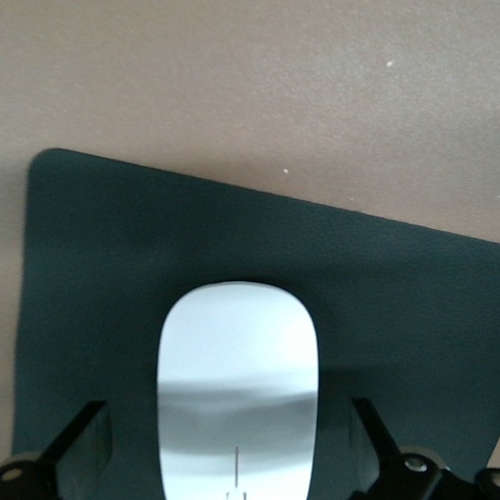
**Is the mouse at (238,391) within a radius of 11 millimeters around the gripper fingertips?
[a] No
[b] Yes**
a

